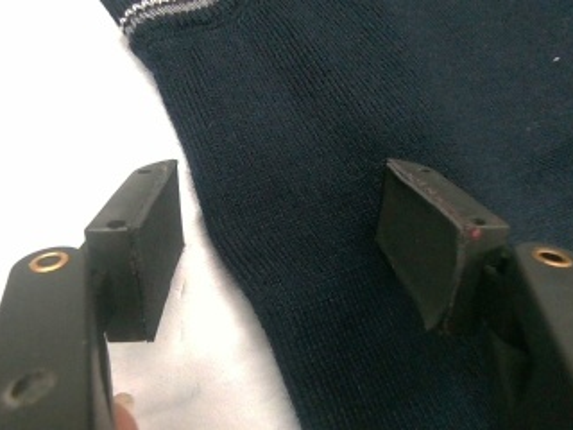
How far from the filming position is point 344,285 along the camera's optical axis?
11.2 cm

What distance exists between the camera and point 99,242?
7.5cm

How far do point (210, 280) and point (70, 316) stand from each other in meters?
0.059

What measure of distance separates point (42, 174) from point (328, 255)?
4.01 inches

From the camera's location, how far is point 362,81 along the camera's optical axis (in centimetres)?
12.8

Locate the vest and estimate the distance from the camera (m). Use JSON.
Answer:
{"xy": [419, 108], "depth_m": 0.126}

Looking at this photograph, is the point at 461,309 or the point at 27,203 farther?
the point at 27,203

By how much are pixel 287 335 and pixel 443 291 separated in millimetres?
43

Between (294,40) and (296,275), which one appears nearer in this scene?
(296,275)

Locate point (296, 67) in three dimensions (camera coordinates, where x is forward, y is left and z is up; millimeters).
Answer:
(133, -3, 51)

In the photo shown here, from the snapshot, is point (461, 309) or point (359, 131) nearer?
point (461, 309)

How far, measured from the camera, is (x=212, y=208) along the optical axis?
0.389 ft

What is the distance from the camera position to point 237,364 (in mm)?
122

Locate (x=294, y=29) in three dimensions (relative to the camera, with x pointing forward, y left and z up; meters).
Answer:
(0.138, -0.003, 0.066)

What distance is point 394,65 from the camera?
5.22 inches

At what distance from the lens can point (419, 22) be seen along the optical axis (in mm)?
149

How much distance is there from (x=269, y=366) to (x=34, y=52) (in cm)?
13.8

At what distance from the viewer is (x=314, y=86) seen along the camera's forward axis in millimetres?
130
